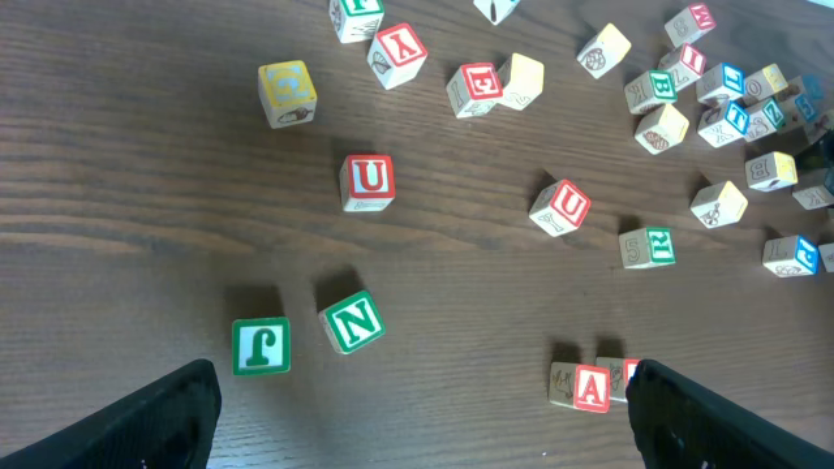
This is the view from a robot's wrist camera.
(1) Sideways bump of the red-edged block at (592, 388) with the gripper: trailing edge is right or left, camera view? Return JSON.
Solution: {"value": "left"}
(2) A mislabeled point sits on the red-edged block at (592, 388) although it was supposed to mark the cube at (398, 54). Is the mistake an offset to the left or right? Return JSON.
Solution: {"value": "right"}
